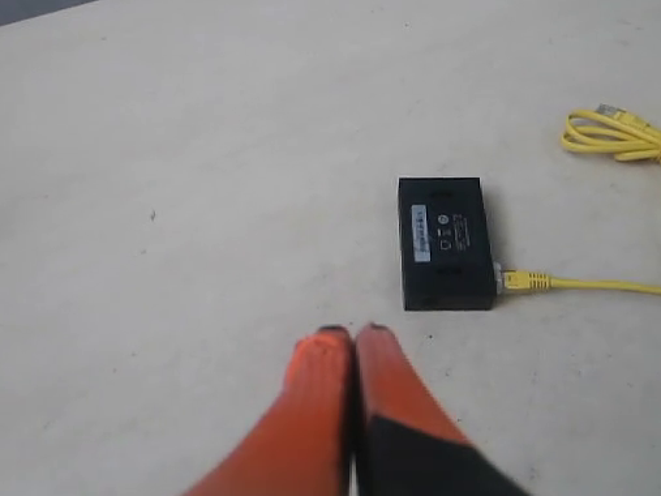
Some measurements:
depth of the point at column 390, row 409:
8.7 cm.
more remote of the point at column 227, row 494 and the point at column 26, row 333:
The point at column 26, row 333.
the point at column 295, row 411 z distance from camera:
8.7 cm.
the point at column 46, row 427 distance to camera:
37.0 cm.
